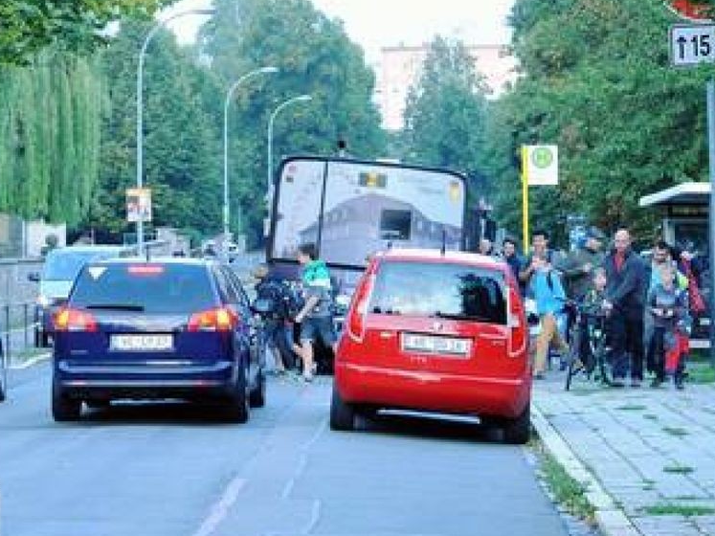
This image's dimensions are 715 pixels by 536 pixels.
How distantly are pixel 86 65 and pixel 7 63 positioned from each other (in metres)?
28.6

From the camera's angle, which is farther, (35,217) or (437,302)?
(35,217)

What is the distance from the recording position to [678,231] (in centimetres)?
2766

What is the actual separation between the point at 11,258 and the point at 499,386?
31.6 m

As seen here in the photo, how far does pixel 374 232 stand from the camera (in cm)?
2792

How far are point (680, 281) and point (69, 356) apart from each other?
27.0ft

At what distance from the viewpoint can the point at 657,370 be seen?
22673 millimetres

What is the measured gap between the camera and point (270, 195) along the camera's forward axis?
28913 millimetres

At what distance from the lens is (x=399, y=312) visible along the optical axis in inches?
657

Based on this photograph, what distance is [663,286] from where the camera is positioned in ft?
72.8

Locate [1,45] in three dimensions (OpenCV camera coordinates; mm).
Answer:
(-4086, -2553, 21226)

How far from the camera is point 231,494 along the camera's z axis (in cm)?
1252

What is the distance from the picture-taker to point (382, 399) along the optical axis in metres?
16.7

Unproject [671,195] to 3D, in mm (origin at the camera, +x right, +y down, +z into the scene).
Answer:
(4312, -993, 25442)

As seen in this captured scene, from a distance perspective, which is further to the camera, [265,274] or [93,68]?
[93,68]

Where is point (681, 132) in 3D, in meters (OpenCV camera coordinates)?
(5.97, -2.49, 34.09)

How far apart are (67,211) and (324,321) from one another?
26924mm

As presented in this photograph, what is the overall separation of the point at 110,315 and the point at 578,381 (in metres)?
9.06

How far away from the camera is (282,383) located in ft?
81.0

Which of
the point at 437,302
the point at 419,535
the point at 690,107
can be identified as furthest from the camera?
the point at 690,107

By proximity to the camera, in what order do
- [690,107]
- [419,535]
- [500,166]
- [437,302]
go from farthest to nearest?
[500,166]
[690,107]
[437,302]
[419,535]

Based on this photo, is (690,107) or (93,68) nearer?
(690,107)

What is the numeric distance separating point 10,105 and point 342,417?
2815 cm
